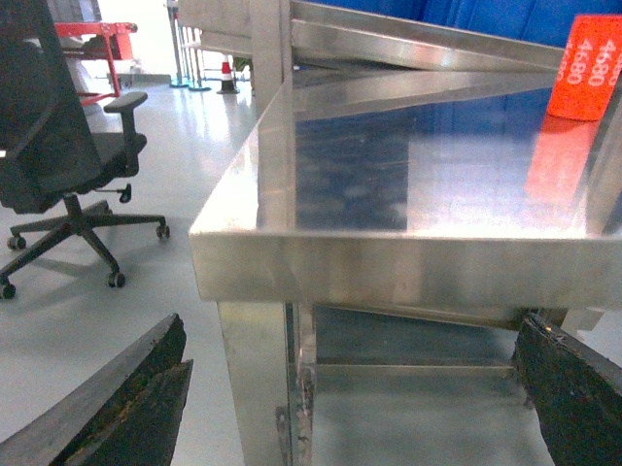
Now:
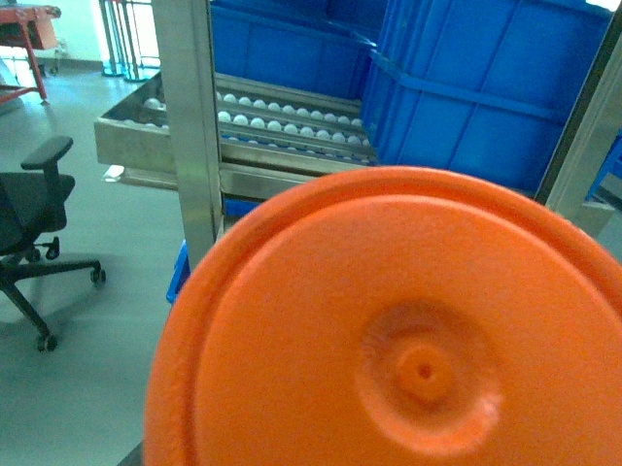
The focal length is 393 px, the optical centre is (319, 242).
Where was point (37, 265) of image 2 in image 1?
[111, 216]
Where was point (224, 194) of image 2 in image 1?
[293, 49]
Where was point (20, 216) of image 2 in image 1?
[101, 154]
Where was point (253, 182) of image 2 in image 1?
[323, 33]
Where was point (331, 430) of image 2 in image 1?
out of view
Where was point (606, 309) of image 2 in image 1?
out of view
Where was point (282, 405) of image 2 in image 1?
out of view
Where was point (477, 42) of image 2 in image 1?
out of view
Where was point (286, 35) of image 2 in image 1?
out of view
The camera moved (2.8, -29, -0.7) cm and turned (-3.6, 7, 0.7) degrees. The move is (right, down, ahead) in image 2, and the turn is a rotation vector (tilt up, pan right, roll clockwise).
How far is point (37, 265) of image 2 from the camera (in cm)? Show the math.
In image 1: (111, 216)
Lens distortion: small
Without the rotation = (111, 216) rotated by (3.6, -7, -0.7) degrees = (43, 191)
Shift in y = 191 − 265 = -74 px
Pixels from centre = 191 − 242 = -51 px
Depth = (focal length × move down − pixels from centre × move ahead) / shift = (393 × (-29) − (-51) × (-0.7)) / (-74) = (-11397 − 35.7) / (-74) = -11432.7 / (-74) = 154.5 cm
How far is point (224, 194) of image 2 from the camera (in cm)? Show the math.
In image 1: (293, 49)
Lens distortion: small
Without the rotation = (293, 49) rotated by (3.6, -7, -0.7) degrees = (240, 14)
Shift in y = 14 − 194 = -180 px
Pixels from centre = 14 − 242 = -228 px
Depth = (focal length × move down − pixels from centre × move ahead) / shift = (393 × (-29) − (-228) × (-0.7)) / (-180) = (-11397 − 159.6) / (-180) = -11556.6 / (-180) = 64.2 cm
